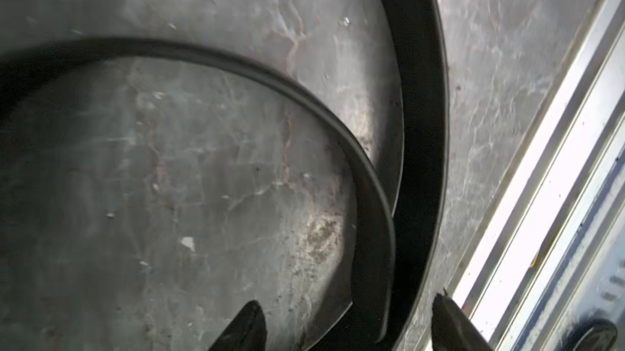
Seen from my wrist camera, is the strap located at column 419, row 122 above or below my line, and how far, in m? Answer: up: 0.041
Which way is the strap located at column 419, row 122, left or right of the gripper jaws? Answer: right
